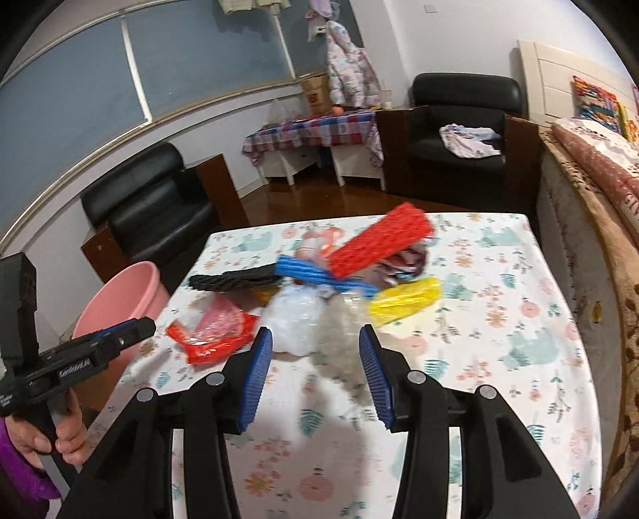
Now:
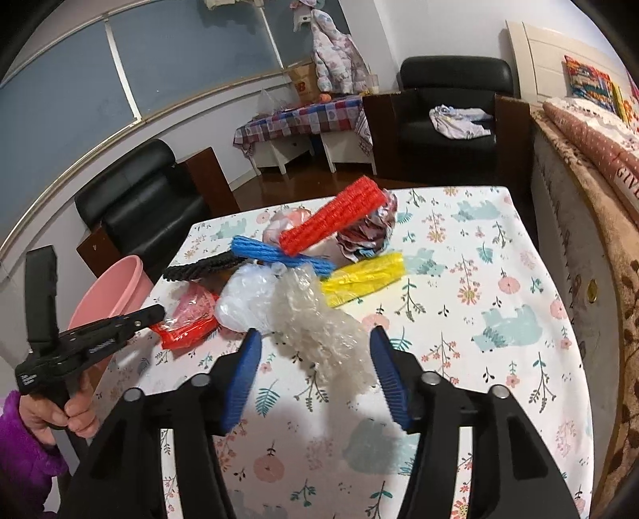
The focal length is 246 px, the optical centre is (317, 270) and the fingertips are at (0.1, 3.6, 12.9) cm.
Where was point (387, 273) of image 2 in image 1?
[426, 297]
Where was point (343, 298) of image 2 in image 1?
[383, 320]
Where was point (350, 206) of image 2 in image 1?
[402, 233]
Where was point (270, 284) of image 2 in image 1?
[315, 306]
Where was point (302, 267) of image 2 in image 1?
[353, 291]
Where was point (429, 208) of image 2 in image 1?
[455, 233]
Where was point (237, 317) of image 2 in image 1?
[280, 339]
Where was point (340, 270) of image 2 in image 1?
[381, 293]
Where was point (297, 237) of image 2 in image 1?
[348, 261]
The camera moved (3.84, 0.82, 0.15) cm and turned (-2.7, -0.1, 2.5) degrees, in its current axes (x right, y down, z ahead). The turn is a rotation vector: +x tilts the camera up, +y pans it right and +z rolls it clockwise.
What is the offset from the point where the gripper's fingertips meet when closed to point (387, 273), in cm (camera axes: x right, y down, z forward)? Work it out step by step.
Same point in image 1: (426, 297)
Lens distortion: too large to triangulate
Depth by eye ≈ 20.5 cm
Right of the camera ≈ 6.0 cm
Down from the camera ≈ 0.2 cm
Offset = (right, down, depth) − fingertips = (6.0, 0.2, 20.5) − (0.1, 3.6, 12.9) = (5.9, -3.4, 7.6) cm
Between the fingers? no
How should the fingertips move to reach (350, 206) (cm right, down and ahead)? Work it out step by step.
Same point in image 1: (402, 233)
Lens distortion: small
Without the rotation = (402, 233) rotated by (2.7, 0.1, -2.5) degrees = (401, 217)
Parallax in x = 401 − 350 = 51 px
Pixels from centre = 401 − 317 = 84 px
Depth = (focal length × move right − pixels from centre × move ahead) ÷ parallax = (246 × 3.84 − 84 × 0.15) ÷ 51 = (944.64 − 12.6) ÷ 51 = 932.04 ÷ 51 = 18.3 cm
Right of the camera = (x − centre x) × depth ÷ focal length = (350 − 317) × 18.3 ÷ 246 = 2.5 cm
Down from the camera = (y − centre y) × depth ÷ focal length = (206 − 270) × 18.3 ÷ 246 = -4.8 cm
Offset = (right, down, depth) − fingertips = (2.5, -4.8, 18.3) − (0.1, 3.6, 12.9) = (2.4, -8.4, 5.4) cm
Between the fingers? no
